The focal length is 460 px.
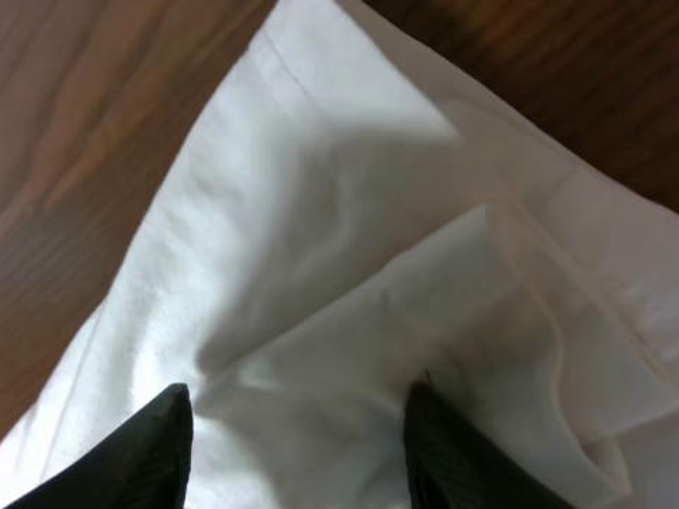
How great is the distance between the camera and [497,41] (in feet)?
0.31

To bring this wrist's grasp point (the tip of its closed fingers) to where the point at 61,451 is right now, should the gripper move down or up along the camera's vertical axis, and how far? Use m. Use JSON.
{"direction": "down", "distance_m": 0.029}

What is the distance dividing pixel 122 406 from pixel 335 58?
11.2cm

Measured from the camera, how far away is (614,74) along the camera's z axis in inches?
3.38

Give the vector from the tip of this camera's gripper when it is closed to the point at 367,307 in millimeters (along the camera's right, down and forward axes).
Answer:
(14, -23, 7)

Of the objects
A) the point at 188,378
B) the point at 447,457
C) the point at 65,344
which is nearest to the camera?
the point at 447,457

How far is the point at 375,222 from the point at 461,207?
0.060ft

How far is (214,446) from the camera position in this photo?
0.378 feet

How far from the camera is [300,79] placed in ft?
0.36

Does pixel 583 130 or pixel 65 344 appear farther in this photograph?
pixel 65 344

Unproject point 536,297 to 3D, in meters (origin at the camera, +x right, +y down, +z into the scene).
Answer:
(0.037, 0.008, 0.089)

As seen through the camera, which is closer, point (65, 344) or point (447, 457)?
point (447, 457)

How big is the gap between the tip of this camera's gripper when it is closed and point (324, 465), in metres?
0.02

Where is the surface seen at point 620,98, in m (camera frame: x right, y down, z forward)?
(0.050, -0.028, 0.085)

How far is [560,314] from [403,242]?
32 mm

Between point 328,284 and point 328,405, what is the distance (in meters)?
0.03

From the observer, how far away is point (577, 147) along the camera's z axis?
88mm

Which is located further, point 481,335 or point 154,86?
point 154,86

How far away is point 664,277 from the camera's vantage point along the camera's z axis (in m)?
0.08

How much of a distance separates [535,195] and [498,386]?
0.125ft

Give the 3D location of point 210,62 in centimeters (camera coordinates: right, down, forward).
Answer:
(-3.5, -5.2, 12.1)

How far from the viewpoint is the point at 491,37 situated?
3.70 inches

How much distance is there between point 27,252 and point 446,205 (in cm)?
14.5

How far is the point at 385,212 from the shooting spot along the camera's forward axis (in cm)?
10.1

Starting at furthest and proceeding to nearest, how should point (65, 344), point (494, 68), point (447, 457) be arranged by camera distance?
1. point (65, 344)
2. point (494, 68)
3. point (447, 457)

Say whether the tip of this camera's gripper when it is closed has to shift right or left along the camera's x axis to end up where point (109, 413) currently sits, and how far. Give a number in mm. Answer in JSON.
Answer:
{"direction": "left", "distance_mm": 60}

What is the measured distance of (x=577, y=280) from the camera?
0.289 feet
